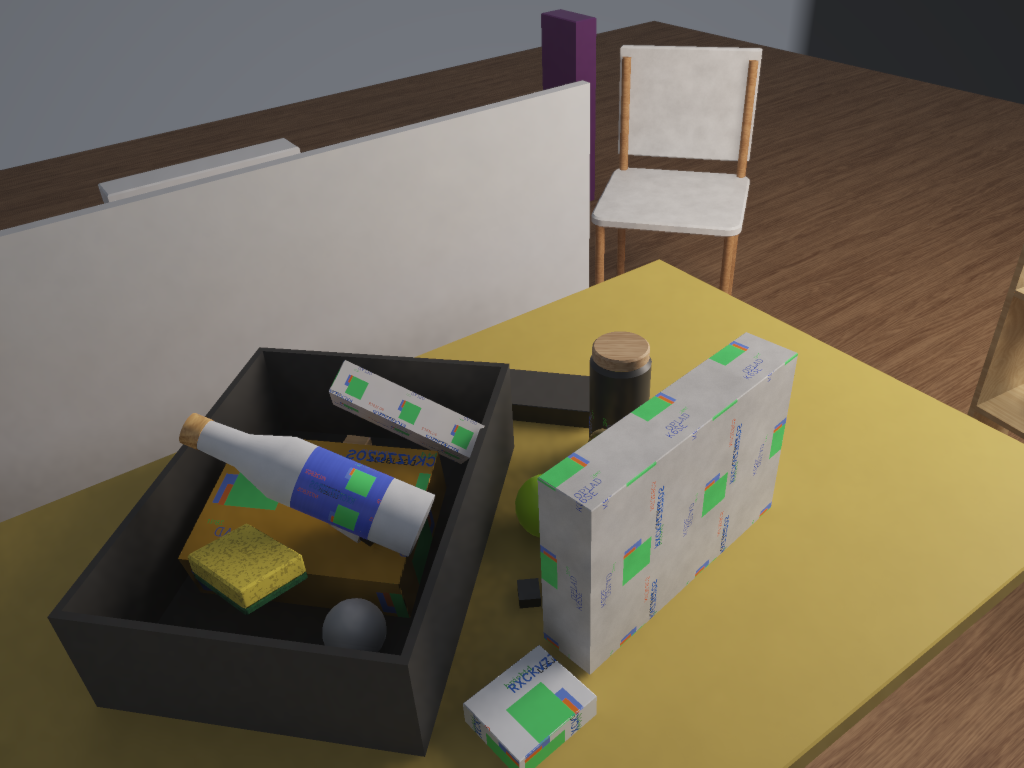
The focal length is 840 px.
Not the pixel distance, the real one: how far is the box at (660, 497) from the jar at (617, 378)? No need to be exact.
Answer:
Best guess: 209 millimetres.
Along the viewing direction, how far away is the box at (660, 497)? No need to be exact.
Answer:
Approximately 704 millimetres.
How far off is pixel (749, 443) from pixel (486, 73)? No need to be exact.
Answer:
That's roughly 5172 millimetres.
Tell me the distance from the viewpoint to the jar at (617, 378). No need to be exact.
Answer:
I'd say 887 millimetres.
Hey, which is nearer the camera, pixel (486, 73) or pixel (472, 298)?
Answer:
Pretty sure it's pixel (472, 298).
